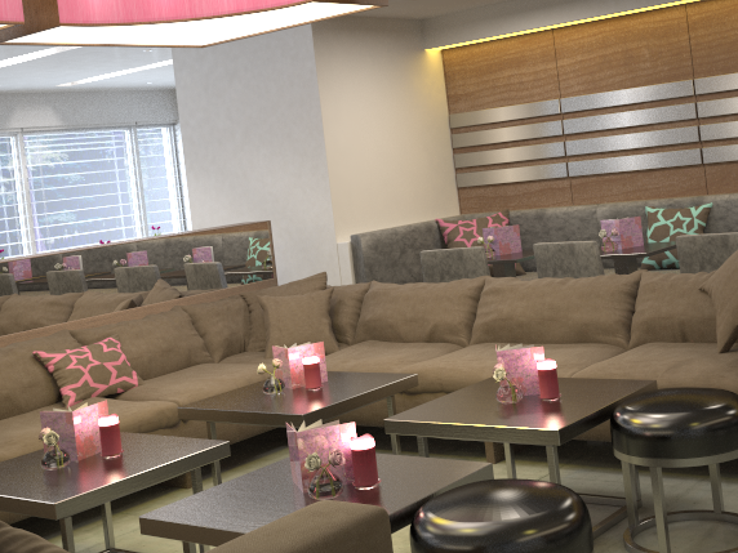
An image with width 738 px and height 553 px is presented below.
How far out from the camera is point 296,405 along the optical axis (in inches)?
165

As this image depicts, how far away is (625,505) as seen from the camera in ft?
12.6

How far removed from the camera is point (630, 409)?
342 cm

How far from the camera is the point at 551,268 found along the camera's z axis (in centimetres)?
567

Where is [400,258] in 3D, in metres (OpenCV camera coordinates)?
(0.19, -0.11, 6.96)

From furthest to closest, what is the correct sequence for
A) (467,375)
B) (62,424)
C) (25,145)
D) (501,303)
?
1. (25,145)
2. (501,303)
3. (467,375)
4. (62,424)

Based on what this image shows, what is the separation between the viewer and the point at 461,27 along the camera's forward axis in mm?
7299

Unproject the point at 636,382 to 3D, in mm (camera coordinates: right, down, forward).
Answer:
(901, 354, 3859)

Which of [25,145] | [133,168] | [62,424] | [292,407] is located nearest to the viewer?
[62,424]

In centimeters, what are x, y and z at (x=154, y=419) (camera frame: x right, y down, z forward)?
(-85, 56, 464)

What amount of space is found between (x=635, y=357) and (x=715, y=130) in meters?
2.66

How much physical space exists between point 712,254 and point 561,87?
232 centimetres

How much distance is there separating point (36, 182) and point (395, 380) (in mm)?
9436

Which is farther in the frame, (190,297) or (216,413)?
(190,297)

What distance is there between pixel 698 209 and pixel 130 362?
3.27 metres

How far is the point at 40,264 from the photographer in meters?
5.25

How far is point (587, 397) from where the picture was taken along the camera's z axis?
3.72m

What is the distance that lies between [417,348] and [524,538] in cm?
271

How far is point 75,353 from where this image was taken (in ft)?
16.2

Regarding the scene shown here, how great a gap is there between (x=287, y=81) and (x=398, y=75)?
81 centimetres

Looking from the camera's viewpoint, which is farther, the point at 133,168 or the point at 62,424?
the point at 133,168

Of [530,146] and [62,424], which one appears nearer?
[62,424]

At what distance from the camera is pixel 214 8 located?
448 centimetres
